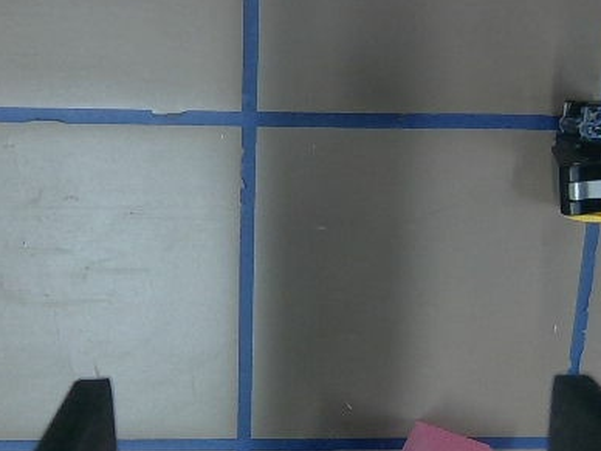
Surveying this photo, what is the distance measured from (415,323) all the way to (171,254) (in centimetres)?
17.7

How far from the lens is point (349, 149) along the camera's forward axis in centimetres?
47.8

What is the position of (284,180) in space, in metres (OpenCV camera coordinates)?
(-0.011, -0.030, 0.480)

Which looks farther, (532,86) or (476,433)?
(476,433)

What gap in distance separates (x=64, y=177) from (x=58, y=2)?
0.361 feet

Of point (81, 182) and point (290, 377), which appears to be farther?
point (290, 377)

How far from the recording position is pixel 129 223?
480 mm

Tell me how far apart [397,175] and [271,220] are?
3.50 inches

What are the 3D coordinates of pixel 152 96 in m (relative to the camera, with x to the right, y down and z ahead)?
(-0.095, -0.082, 0.460)

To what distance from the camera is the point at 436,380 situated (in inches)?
20.64

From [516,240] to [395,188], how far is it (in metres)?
0.093

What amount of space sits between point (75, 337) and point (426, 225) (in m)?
0.253

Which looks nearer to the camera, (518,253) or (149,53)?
(149,53)

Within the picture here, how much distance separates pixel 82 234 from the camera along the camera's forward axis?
1.572 ft

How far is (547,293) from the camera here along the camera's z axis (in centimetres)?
51.4

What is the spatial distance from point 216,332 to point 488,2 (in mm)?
283

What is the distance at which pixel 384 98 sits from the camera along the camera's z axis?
472mm

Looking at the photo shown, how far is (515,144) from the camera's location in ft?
1.594

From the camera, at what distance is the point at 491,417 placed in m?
0.535

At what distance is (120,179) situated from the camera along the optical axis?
472 mm

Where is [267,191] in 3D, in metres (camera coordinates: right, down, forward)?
(-0.022, -0.023, 0.481)
